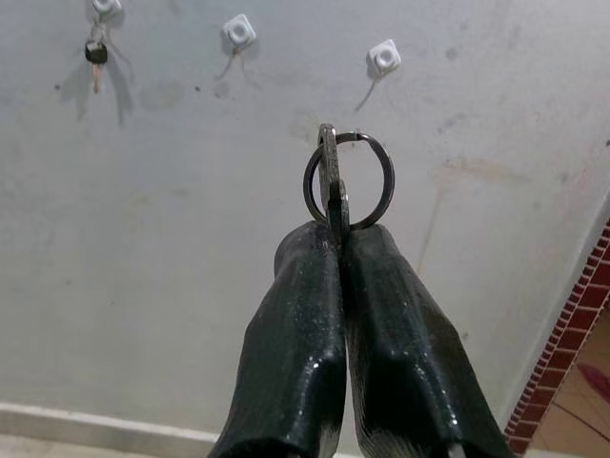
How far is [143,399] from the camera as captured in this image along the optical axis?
831 millimetres

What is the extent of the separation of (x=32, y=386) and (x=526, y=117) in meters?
1.11

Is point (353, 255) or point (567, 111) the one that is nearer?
point (353, 255)

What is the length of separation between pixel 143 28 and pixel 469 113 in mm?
538

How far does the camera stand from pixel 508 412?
2.758 feet

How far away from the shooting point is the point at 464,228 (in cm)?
70.8

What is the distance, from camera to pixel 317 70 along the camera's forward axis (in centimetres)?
60.8

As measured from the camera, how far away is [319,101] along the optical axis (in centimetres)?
62.3

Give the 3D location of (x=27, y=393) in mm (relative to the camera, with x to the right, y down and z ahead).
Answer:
(-602, 371, 826)

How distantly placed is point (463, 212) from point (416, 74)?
259mm

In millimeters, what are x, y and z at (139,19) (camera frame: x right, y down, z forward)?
(-252, -311, 582)

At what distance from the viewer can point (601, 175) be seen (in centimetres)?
66.7

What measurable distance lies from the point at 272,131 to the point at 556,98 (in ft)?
1.54

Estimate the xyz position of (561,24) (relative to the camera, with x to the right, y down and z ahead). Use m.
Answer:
(0.397, -0.306, 0.585)

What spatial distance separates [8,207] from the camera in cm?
68.1

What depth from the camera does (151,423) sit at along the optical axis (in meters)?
0.85

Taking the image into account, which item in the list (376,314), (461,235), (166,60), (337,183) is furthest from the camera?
(461,235)

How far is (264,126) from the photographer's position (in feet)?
2.08

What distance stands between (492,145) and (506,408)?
0.59 m

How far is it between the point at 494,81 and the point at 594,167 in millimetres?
244

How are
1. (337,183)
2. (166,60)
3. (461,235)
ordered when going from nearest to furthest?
(337,183)
(166,60)
(461,235)

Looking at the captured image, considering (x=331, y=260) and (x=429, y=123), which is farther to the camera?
(x=429, y=123)

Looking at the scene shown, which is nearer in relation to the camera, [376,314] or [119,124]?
[376,314]
